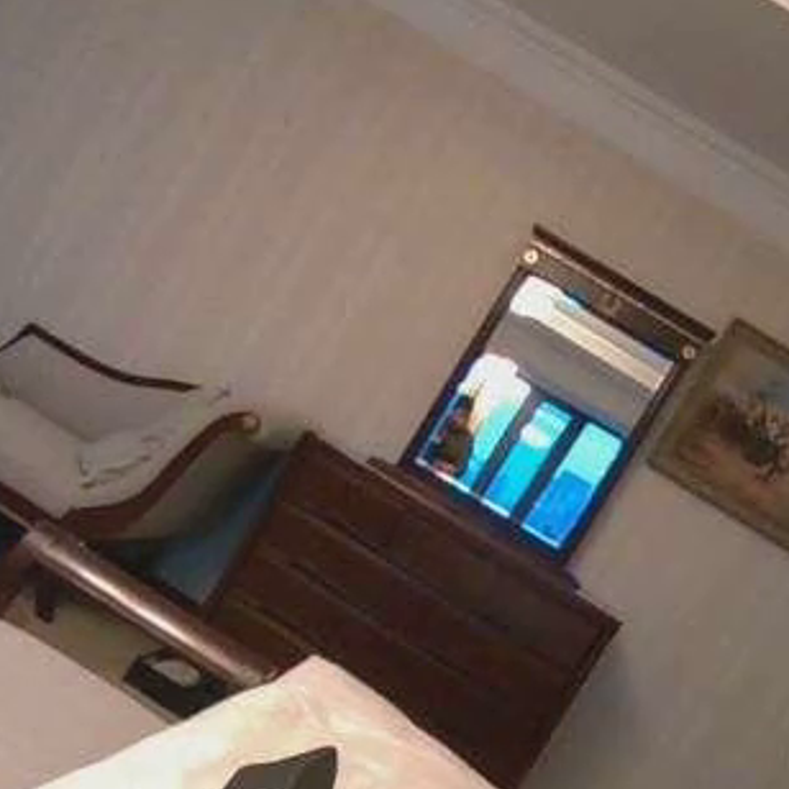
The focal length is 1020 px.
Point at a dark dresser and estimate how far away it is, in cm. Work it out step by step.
Pixel: (359, 572)
Endpoints: (258, 521), (571, 695)
Span in pixels = √((571 − 258)² + (695 − 521)²) = 358 px
Real span ≈ 110.6 cm
Depth = focal length × real span ÷ span in pixels = 1020 × 110.6 ÷ 358 = 315.1 cm
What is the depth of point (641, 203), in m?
3.55
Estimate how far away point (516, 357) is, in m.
3.55
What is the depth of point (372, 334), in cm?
359.9
